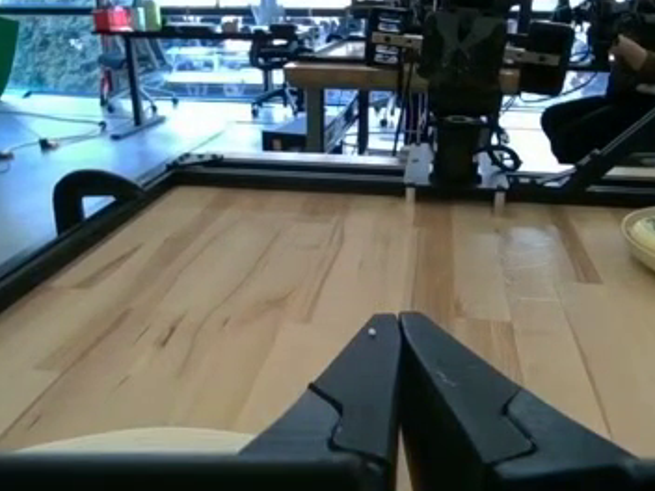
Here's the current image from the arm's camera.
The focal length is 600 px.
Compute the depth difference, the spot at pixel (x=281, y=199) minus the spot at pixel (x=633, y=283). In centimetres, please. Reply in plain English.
That's about 22.4 centimetres.
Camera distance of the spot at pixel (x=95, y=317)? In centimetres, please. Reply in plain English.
About 48.0 centimetres from the camera.
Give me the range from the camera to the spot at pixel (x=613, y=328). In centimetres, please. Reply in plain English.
Its depth is about 45.4 centimetres.
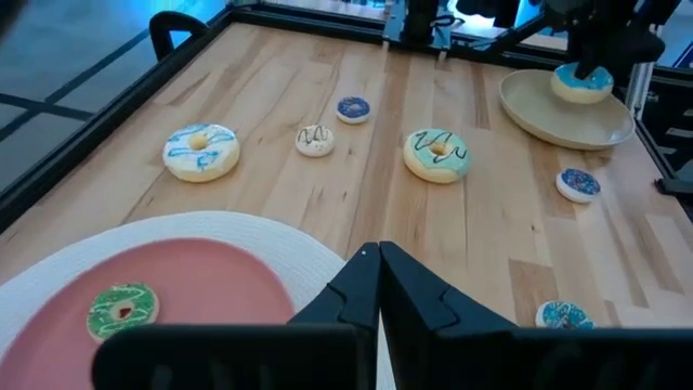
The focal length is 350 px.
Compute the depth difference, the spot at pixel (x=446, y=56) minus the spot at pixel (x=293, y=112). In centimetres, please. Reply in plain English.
That's about 16.3 centimetres.
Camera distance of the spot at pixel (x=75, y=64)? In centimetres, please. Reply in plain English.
About 233.4 centimetres from the camera.
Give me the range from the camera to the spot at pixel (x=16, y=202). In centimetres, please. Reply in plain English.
Its depth is about 34.0 centimetres.
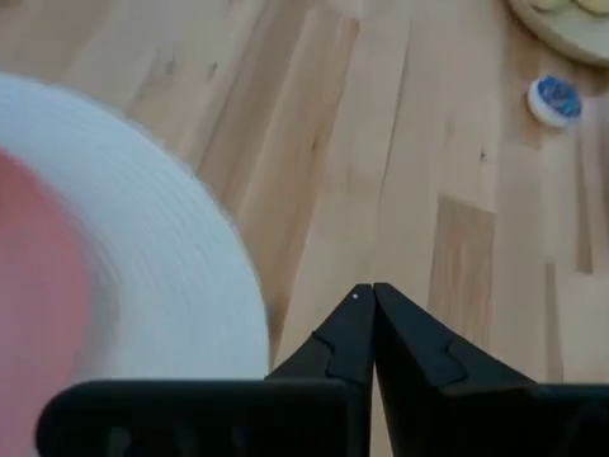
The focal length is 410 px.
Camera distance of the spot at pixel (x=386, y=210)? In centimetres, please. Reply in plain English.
About 28.1 centimetres from the camera.
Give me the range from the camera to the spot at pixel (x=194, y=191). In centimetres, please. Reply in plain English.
Its depth is about 25.6 centimetres.
